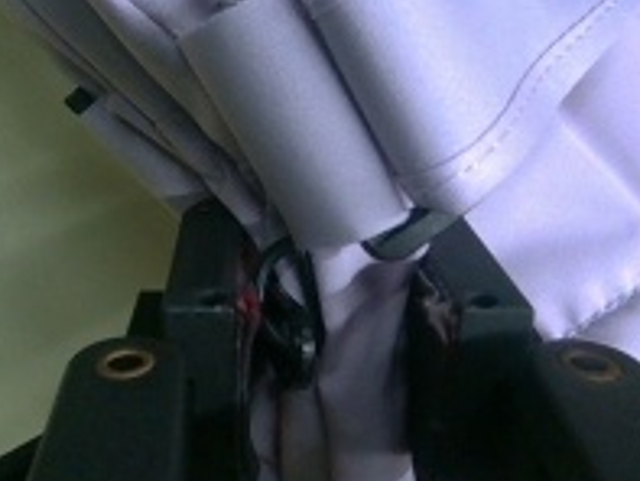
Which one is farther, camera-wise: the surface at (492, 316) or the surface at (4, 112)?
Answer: The surface at (4, 112).
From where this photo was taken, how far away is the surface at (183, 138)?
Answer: 93 mm.
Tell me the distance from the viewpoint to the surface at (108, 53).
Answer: 90 mm.
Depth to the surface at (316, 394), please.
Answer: 90 mm.
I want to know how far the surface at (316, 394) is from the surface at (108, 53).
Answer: 52 mm.
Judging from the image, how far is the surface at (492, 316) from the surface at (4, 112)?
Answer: 152 mm.
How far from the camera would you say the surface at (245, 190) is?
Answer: 92 mm.
